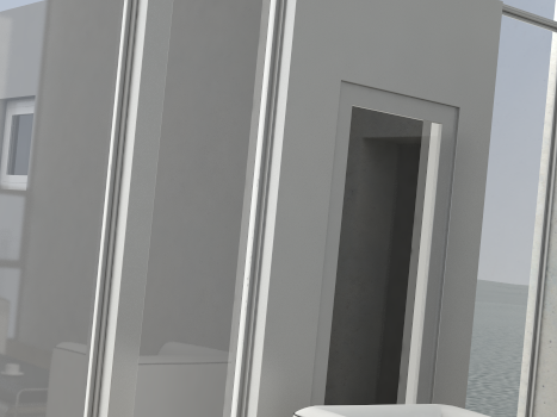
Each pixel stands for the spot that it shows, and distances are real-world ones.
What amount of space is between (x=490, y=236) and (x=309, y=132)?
4.79ft

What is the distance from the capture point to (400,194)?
16.9ft

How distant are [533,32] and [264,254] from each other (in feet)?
7.26

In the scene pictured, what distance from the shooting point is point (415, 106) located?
518cm

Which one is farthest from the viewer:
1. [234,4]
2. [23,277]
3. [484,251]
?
[484,251]

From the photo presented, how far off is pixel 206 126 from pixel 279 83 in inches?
16.0

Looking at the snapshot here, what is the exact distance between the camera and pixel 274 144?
4.72 m

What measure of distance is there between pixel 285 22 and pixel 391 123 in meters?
0.76

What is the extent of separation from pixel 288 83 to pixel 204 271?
0.90m

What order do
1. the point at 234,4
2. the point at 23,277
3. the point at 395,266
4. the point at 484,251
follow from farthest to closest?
the point at 484,251 > the point at 395,266 > the point at 234,4 > the point at 23,277

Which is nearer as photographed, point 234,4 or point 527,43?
point 234,4

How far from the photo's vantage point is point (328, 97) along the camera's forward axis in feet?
15.8

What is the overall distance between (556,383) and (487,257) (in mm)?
833

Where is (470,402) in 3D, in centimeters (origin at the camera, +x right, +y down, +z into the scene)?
(104, 105, 564)

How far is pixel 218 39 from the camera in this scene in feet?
15.1

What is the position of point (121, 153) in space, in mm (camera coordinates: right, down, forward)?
(-626, -221, 4293)

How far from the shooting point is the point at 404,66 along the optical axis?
510 cm

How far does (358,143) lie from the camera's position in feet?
16.4

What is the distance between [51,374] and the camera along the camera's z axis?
418cm

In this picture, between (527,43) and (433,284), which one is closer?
(433,284)

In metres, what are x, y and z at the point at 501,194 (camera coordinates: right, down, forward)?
(1.22, -0.08, 5.73)

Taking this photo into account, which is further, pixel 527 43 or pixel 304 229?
pixel 527 43

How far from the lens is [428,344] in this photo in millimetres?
5299
